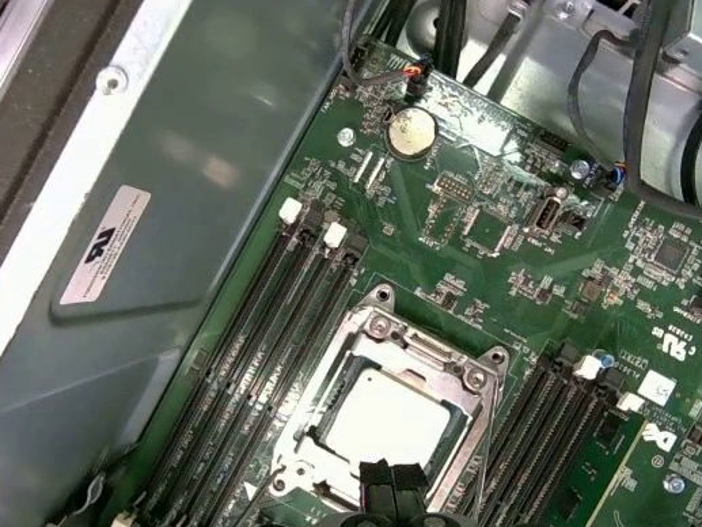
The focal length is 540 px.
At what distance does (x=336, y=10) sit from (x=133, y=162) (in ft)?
0.368

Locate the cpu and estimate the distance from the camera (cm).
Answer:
(389, 420), 22.2 cm

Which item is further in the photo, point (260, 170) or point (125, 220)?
point (260, 170)

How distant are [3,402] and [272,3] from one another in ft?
0.380

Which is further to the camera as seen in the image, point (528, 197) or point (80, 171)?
point (528, 197)

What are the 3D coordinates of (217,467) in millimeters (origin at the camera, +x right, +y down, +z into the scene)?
(-58, 89, 231)

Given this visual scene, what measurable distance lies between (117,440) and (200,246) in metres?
0.100

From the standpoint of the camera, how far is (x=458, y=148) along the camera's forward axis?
0.759 ft

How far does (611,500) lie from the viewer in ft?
0.740

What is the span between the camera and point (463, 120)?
0.760 feet

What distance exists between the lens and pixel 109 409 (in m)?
0.196

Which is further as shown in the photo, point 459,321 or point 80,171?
point 459,321

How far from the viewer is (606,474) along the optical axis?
197mm

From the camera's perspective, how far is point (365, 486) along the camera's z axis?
133 millimetres

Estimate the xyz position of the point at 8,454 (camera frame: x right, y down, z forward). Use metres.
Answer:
(-0.087, 0.049, 0.136)

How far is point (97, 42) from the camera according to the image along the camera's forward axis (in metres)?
0.085

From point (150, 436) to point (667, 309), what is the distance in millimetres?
231

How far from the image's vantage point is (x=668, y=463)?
225 mm
